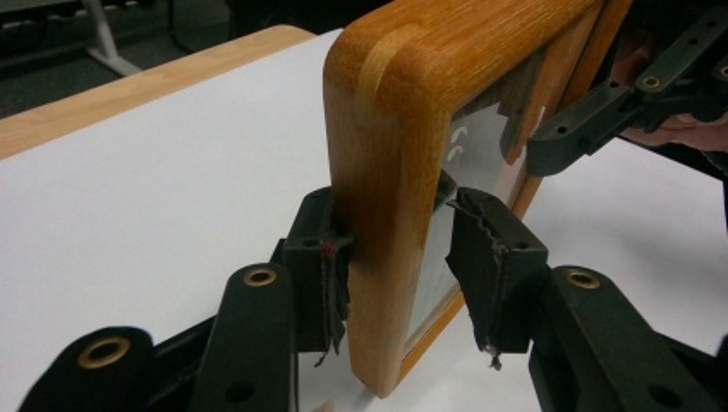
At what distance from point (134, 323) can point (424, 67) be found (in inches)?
8.52

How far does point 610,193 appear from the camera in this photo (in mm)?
351

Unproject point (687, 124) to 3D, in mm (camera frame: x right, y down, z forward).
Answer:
(169, -43, 193)

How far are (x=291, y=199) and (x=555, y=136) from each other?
195 millimetres

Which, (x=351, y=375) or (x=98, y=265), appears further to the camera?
(x=98, y=265)

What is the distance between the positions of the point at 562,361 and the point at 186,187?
0.909ft

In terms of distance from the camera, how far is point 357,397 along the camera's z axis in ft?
0.636

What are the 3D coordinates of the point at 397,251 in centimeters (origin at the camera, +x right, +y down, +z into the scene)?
(0.8, 1.0, 8.6)

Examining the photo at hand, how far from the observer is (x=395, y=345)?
12.9 cm

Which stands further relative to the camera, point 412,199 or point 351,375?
point 351,375

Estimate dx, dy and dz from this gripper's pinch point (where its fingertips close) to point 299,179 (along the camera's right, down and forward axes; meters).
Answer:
(-0.062, -0.029, 0.190)

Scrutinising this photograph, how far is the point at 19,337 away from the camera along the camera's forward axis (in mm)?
191

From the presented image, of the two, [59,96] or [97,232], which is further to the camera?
[59,96]

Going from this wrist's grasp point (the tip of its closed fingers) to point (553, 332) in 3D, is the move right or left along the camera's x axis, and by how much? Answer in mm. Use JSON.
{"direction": "right", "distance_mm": 25}

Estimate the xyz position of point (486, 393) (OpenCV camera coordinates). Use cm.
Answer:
(6.7, 10.3, 20.4)

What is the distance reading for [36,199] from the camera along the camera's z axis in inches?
9.99

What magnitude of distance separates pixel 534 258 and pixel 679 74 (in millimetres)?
118

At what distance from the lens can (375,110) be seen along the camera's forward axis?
65 mm

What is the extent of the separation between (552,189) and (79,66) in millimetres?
1939

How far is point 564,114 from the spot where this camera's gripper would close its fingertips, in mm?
89

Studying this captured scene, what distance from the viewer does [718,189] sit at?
378mm

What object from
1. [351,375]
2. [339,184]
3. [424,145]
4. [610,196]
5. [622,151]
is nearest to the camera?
[424,145]

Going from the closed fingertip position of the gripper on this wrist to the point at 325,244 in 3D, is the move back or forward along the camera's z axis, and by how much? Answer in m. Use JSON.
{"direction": "back", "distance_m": 0.037}

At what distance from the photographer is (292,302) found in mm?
65

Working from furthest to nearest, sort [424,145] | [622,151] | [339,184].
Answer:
1. [622,151]
2. [339,184]
3. [424,145]

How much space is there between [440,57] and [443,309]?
165mm

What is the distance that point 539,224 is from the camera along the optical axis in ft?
1.007
